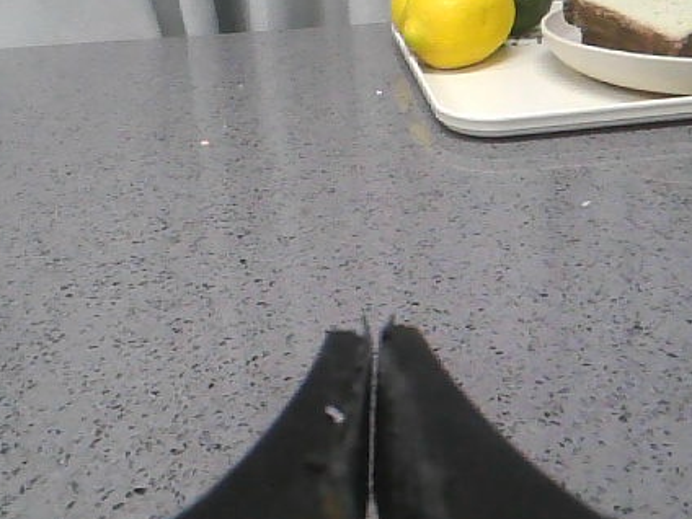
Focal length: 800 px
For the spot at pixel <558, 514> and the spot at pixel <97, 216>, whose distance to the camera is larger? The spot at pixel <97, 216>
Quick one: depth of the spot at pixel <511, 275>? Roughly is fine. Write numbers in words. Twelve inches
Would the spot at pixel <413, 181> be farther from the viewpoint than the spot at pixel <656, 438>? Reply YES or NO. YES
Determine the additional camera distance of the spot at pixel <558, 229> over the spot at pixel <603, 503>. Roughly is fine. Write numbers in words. Five inches
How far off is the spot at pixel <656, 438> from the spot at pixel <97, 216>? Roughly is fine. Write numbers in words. Ten inches
